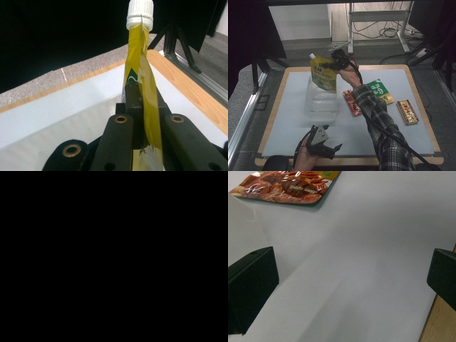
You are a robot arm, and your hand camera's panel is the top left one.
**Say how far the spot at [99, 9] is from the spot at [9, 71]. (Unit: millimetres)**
About 760 millimetres.

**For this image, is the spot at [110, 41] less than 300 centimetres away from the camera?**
Yep.

